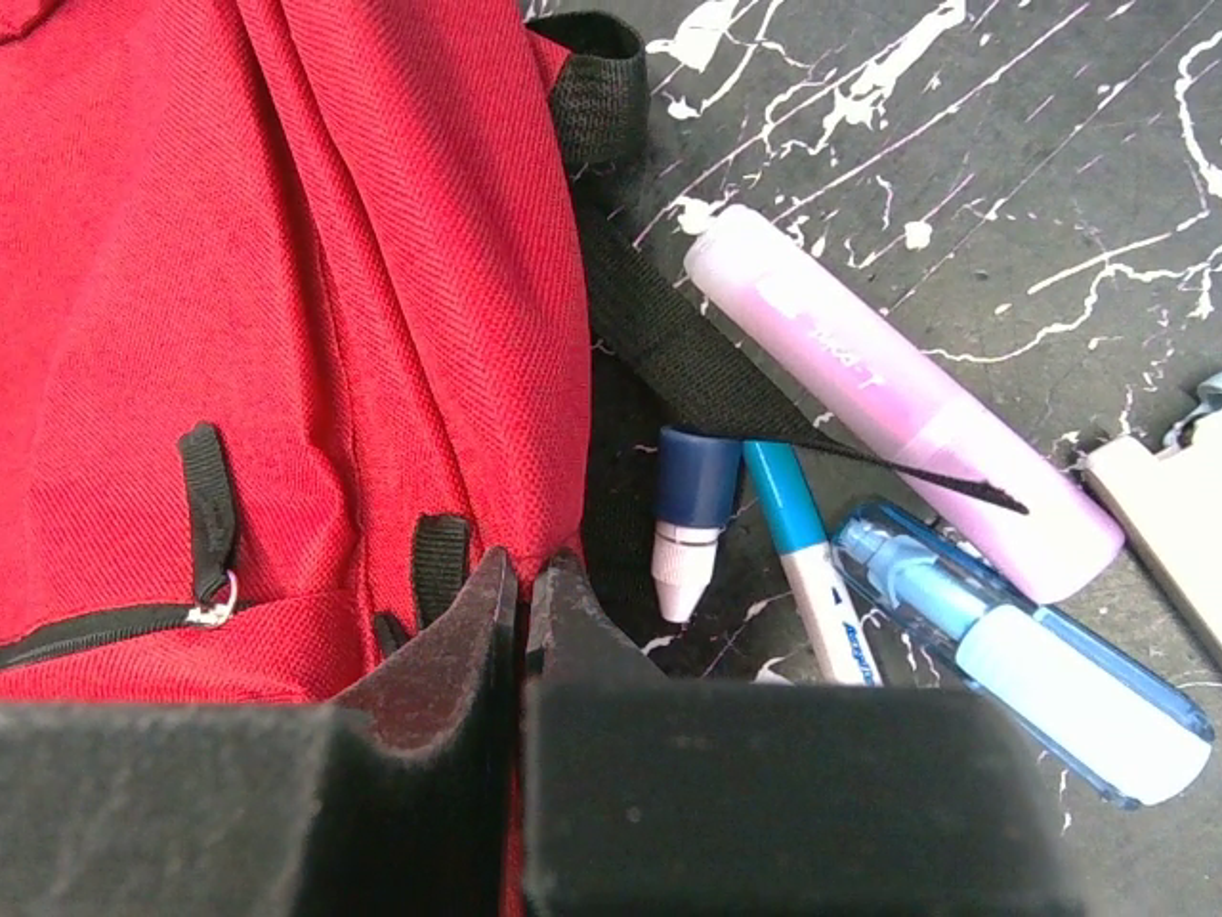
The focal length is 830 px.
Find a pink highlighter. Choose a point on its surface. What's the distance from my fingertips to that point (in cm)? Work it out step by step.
Where the fingertips would meet: at (530, 565), depth ~ 14.9 cm
Pink highlighter: at (896, 400), depth ~ 18.7 cm
Ahead = object depth - fingertip depth = 18.7 - 14.9 = 3.8 cm
Right of the fingertips ~ 8.1 cm
Down from the fingertips ~ -3.3 cm
Straight-line distance = sqrt(ahead**2 + right**2 + down**2) = sqrt(3.8**2 + 8.1**2 + (-3.3)**2) = 9.5 cm
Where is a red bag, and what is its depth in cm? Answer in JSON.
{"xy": [147, 218], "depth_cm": 20.3}
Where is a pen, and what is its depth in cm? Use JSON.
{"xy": [772, 459], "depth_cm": 20.7}
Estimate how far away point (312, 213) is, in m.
0.17
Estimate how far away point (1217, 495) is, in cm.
15.4
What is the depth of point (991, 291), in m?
0.19
